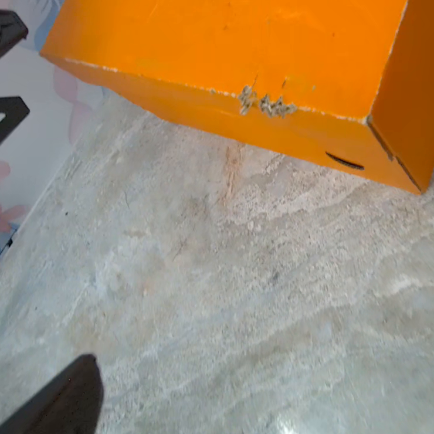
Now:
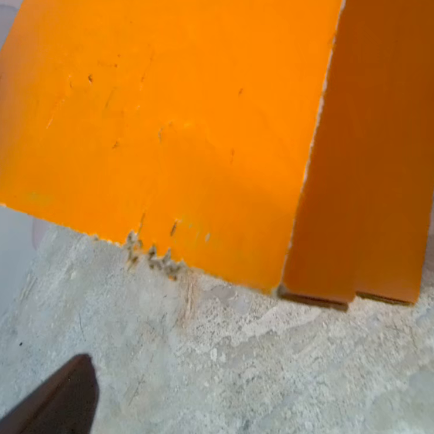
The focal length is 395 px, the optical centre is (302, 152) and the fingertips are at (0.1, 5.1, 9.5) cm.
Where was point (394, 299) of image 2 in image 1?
[414, 182]
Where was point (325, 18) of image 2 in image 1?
out of view
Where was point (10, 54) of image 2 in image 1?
out of view
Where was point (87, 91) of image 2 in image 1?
out of view
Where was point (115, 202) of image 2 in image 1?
[229, 66]
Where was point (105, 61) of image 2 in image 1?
out of view
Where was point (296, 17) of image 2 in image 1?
out of view
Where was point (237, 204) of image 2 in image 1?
[336, 68]
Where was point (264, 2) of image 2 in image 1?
out of view
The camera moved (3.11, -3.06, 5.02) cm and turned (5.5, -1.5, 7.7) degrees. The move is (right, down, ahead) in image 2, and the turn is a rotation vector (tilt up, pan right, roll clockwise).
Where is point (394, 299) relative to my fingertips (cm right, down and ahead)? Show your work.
In image 1: (414, 182)
Lens distortion: small
Without the rotation = (414, 182) rotated by (-5.5, 1.5, -7.7) degrees = (432, 204)
Shift in y = 204 − 299 = -95 px
Pixels from centre = 204 − 152 = 52 px
Depth = (focal length × move down − pixels from centre × move ahead) ÷ shift = (395 × (-3.06) − 52 × 5.02) ÷ (-95) = (-1208.7 − 261.04) ÷ (-95) = -1469.74 ÷ (-95) = 15.5 cm
Right of the camera ≈ 3.6 cm
Down from the camera ≈ 5.4 cm
From the fingertips = (right, down, depth) − fingertips = (3.6, 5.4, 15.5) − (0.1, 5.1, 9.5) = (3.5, 0.3, 6.0) cm
Is that point where the fingertips would close? no
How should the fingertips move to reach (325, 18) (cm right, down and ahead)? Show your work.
In image 1: out of view, so can't triangulate
Estimated depth ≈ 11.5 cm
Right of the camera ≈ 0.7 cm
Down from the camera ≈ -3.7 cm
From the fingertips = (right, down, depth) − fingertips = (0.7, -3.7, 11.5) − (0.1, 5.1, 9.5) = (0.6, -8.8, 2.0) cm
Is that point where the fingertips would close? no
